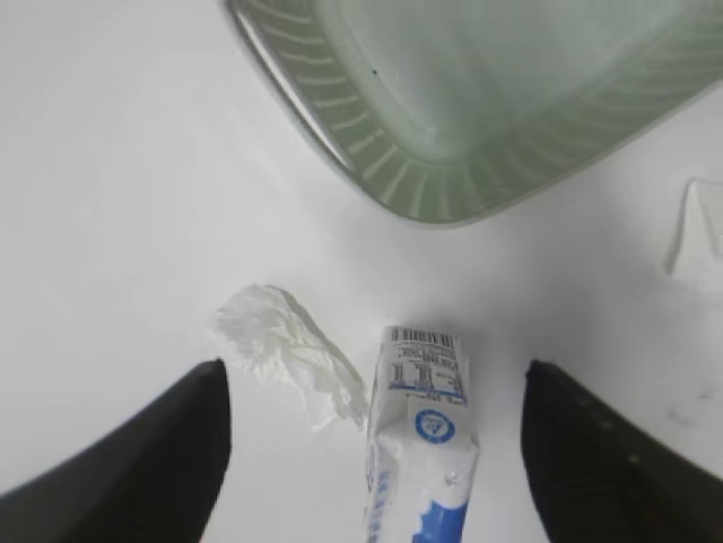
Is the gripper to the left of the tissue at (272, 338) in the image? Nope
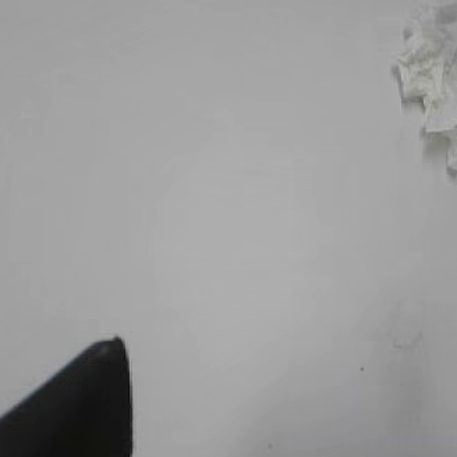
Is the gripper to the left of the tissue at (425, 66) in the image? Yep
